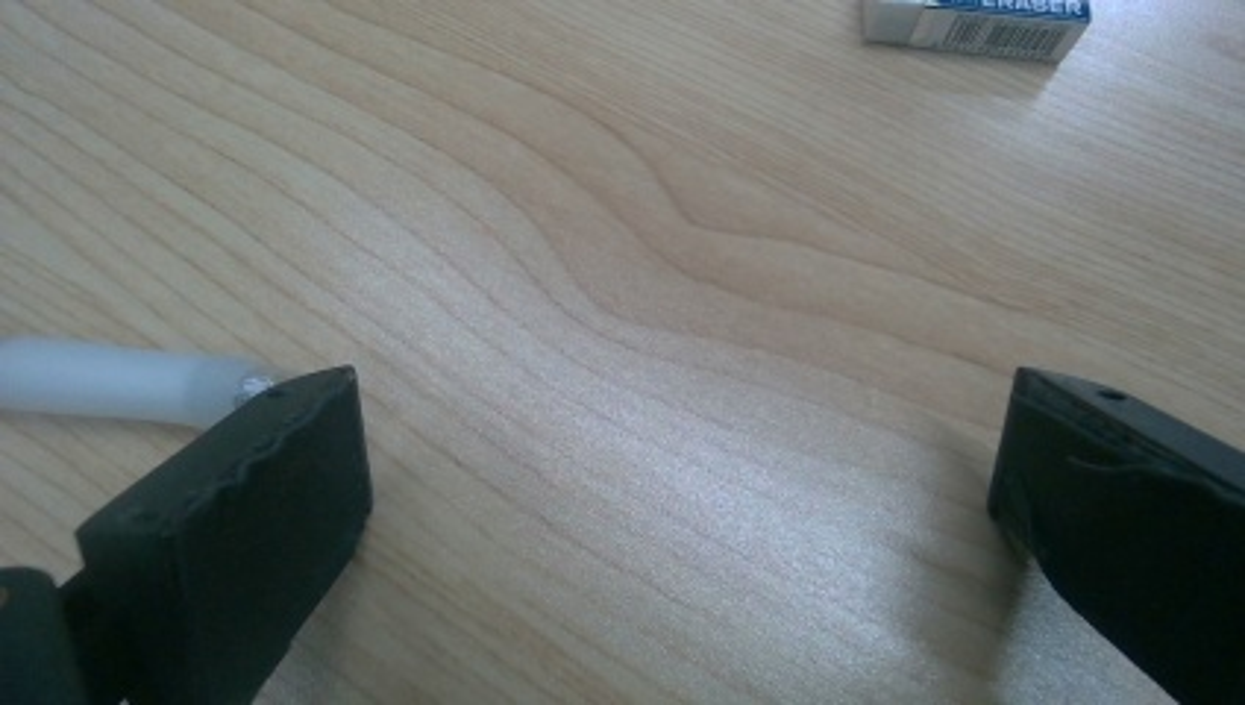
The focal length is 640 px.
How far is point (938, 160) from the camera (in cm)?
12.7
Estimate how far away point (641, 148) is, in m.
0.128
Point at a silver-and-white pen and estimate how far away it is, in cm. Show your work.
Pixel: (104, 383)
Edge pixels: (139, 419), (146, 349)
Apparent size = sqrt((146 - 139)^2 + (419 - 349)^2) = 70 px
Actual size ≈ 1.1 cm
Depth = focal length * actual size / apparent size = 640 * 1.1 / 70 = 10.1 cm
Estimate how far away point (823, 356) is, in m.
0.108
